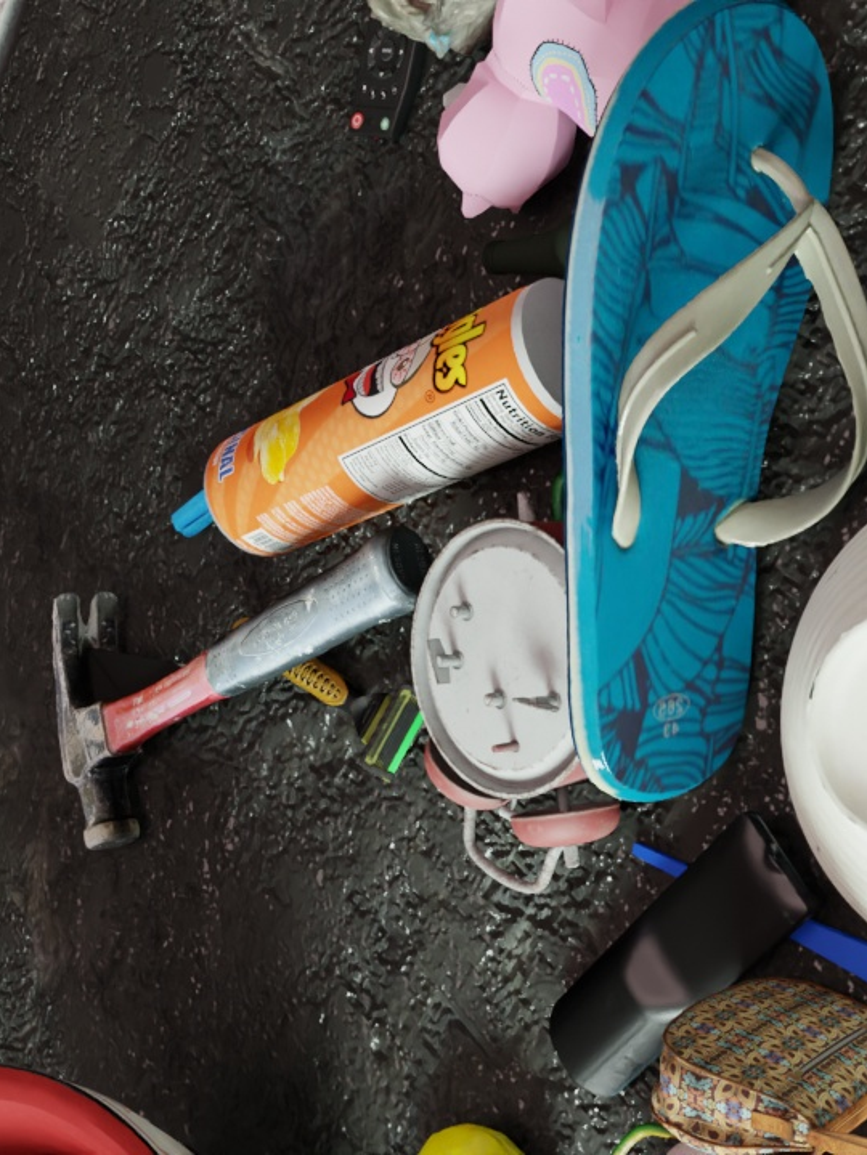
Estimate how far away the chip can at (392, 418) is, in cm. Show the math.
Opposite edges: (177, 531), (562, 338)
Physical span across the line of sight: about 19.3 cm
Span in the image = sqrt((562 - 177)^2 + (531 - 338)^2) = 431 px
Focal length: about 1470 px
Depth = focal length * physical span / span in the image = 1470 * 19.3 / 431 = 65.8 cm
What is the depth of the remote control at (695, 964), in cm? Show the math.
Opposite edges: (783, 851), (565, 1069)
Physical span across the line of sight: about 11.9 cm
Span in the image = sqrt((783 - 565)^2 + (1069 - 851)^2) = 308 px
Depth = focal length * physical span / span in the image = 1470 * 11.9 / 308 = 56.8 cm
